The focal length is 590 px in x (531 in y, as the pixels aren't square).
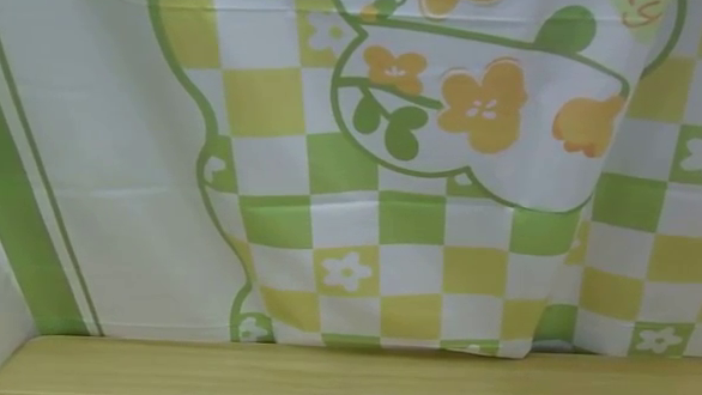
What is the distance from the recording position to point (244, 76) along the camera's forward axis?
0.565 m

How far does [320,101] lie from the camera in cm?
58.7

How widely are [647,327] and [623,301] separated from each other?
5.1cm

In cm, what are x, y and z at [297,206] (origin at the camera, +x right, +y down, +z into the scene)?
(-5.5, 1.1, 62.8)

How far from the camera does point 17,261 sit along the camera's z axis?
0.729 meters

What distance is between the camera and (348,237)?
64.3cm

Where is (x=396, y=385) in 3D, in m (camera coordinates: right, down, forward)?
(0.054, 0.247, 0.680)

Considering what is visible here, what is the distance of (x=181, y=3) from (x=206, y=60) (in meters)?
0.054

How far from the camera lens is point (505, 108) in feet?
1.796

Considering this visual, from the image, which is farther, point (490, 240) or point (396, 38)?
point (490, 240)

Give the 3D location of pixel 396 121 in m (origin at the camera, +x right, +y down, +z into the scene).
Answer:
(0.046, -0.083, 0.583)

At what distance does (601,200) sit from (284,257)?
0.362 meters

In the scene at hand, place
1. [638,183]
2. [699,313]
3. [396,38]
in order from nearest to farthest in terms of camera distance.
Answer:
[396,38] → [638,183] → [699,313]

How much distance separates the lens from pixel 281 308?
71.1 centimetres

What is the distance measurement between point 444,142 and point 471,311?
0.771 ft

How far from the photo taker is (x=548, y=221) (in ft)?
1.970

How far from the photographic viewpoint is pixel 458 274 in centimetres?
65.7

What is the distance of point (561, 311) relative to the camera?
0.737 metres

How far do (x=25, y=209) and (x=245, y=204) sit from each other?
0.828 feet

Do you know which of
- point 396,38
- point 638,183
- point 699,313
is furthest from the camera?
point 699,313

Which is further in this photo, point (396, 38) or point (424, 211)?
point (424, 211)

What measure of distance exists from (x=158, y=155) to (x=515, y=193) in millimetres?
361
